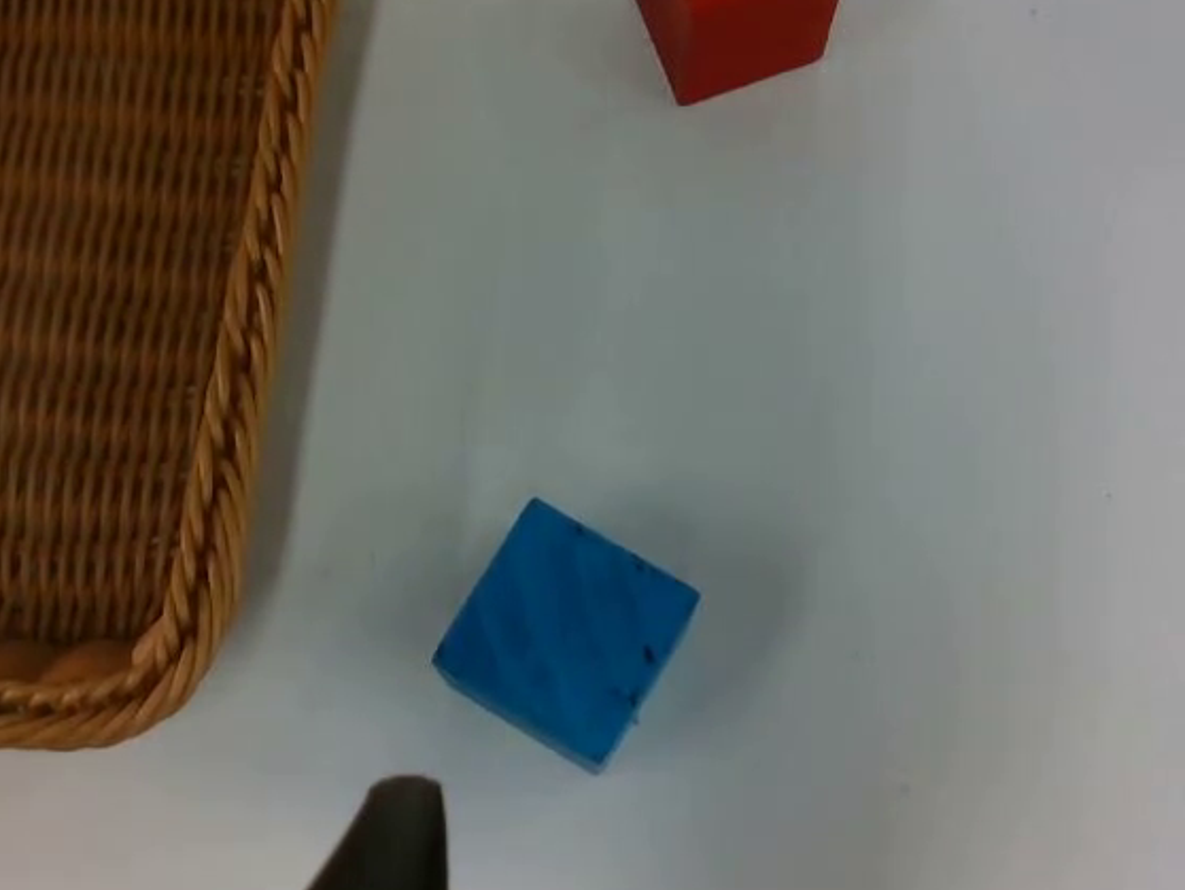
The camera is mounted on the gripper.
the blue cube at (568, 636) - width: 0.050 metres
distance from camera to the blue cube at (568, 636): 0.319 metres
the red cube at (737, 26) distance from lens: 0.376 metres
